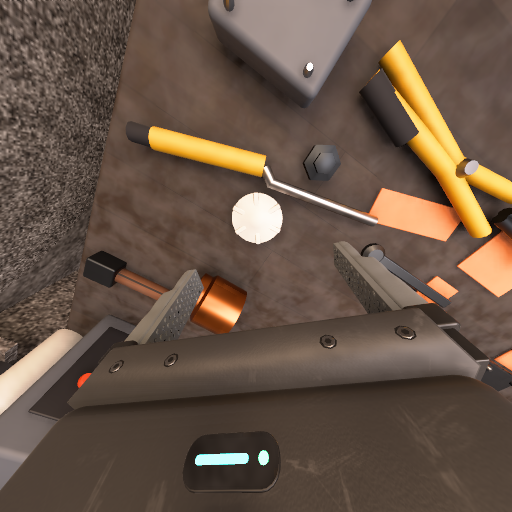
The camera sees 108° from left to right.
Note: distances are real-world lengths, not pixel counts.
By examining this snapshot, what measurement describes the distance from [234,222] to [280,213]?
7.4 cm

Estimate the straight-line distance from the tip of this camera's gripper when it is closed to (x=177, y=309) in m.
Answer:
0.070

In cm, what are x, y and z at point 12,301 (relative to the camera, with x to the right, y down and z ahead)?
(-98.1, 18.3, 74.7)

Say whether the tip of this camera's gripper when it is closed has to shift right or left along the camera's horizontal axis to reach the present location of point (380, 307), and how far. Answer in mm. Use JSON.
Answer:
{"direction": "right", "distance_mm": 50}

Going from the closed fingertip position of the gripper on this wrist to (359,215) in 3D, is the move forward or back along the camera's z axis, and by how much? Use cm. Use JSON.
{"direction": "forward", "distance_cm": 12.0}

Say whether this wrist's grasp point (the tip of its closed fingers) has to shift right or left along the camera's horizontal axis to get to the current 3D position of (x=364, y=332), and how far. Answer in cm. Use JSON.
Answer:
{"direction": "right", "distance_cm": 2.5}

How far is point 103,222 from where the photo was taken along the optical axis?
32.0 centimetres

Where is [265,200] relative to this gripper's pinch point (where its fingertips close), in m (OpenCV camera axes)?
(0.008, -0.092, 0.126)

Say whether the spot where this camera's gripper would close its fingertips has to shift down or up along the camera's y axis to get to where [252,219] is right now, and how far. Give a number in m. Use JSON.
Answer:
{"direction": "up", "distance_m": 0.065}

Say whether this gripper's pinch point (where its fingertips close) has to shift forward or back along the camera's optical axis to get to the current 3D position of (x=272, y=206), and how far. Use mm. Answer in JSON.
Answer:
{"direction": "forward", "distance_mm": 129}

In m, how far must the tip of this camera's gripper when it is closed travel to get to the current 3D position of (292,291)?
0.230

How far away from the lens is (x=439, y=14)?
199mm

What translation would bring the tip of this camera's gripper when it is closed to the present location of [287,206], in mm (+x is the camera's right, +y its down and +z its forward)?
(44, -88, 141)

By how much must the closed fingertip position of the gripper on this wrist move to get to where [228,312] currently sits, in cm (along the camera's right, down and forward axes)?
(-4.9, 8.0, 13.9)

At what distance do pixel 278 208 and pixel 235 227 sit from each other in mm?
74

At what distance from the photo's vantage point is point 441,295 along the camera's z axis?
33.5 centimetres

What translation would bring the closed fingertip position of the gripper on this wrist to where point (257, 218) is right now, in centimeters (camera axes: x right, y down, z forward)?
(-0.4, -6.7, 13.2)

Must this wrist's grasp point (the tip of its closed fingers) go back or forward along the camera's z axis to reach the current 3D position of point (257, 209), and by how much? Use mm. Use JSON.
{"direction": "forward", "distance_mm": 129}

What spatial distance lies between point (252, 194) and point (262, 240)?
7.4cm

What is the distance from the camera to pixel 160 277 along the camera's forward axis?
364 mm
